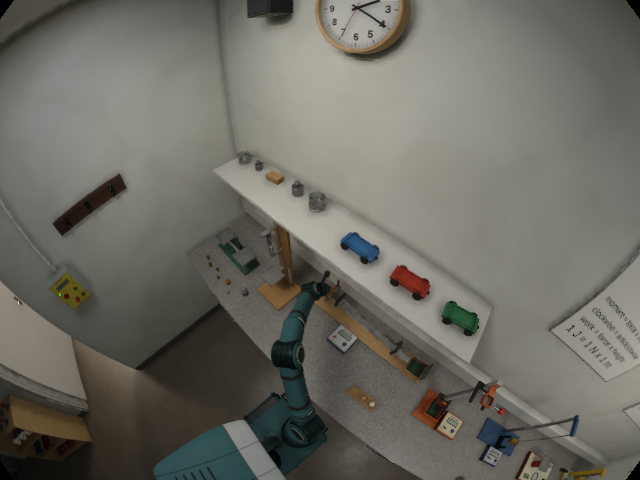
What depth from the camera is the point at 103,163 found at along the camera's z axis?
79.1 cm

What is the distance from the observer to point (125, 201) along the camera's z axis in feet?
3.288

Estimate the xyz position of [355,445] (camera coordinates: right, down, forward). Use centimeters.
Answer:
(29.6, 171.6, 141.1)

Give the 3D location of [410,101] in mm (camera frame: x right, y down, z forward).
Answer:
(254, -389, 545)

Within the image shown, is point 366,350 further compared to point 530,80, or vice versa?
point 366,350

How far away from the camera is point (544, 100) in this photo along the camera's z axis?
0.282 meters

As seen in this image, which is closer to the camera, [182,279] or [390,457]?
[390,457]

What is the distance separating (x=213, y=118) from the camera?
1175 millimetres

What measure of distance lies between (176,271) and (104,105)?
1283 mm

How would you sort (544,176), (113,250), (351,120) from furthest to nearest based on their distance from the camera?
(113,250), (351,120), (544,176)

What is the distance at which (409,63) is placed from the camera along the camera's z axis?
47.2cm

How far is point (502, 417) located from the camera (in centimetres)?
80.3

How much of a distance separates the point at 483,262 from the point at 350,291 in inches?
30.44

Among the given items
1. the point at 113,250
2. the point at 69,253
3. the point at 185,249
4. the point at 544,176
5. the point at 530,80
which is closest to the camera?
the point at 530,80

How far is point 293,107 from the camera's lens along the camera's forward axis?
2.855ft

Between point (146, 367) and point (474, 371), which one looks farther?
point (146, 367)

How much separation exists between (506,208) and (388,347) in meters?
0.897

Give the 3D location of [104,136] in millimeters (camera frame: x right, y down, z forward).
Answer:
(-1065, -511, 725)

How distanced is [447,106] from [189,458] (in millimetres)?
1009

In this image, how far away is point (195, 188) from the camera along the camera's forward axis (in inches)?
53.46

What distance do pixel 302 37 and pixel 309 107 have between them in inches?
11.32

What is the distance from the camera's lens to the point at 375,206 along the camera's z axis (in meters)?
0.880

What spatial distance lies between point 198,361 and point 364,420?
1.691m
